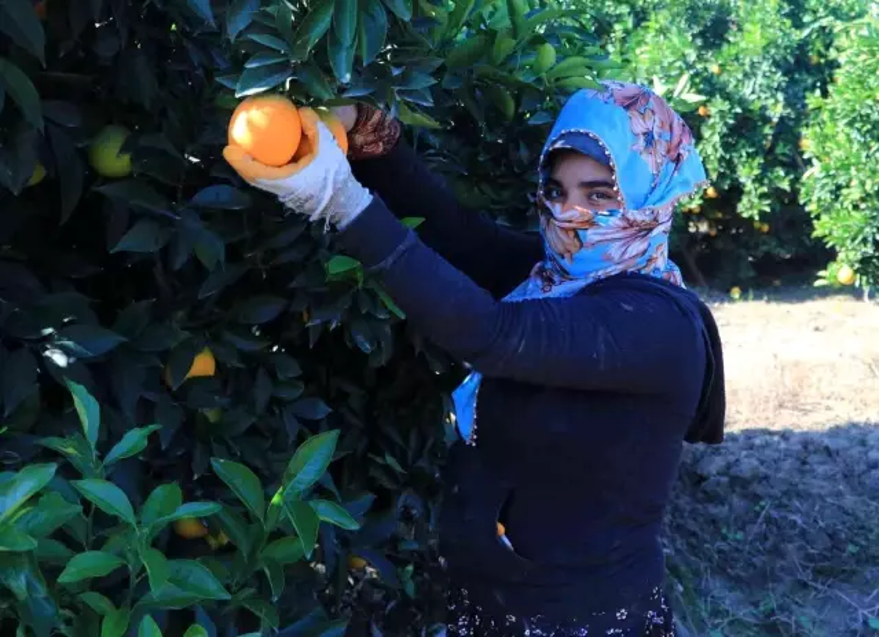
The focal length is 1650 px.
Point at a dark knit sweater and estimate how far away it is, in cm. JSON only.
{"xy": [548, 402], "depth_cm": 235.4}
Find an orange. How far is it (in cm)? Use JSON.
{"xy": [267, 128], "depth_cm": 183.0}
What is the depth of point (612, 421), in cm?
233.2
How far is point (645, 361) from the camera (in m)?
2.212
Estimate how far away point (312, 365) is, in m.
2.457
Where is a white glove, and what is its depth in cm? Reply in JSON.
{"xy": [308, 176], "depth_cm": 189.9}
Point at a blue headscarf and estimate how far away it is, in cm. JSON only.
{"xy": [607, 233], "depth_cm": 237.5}
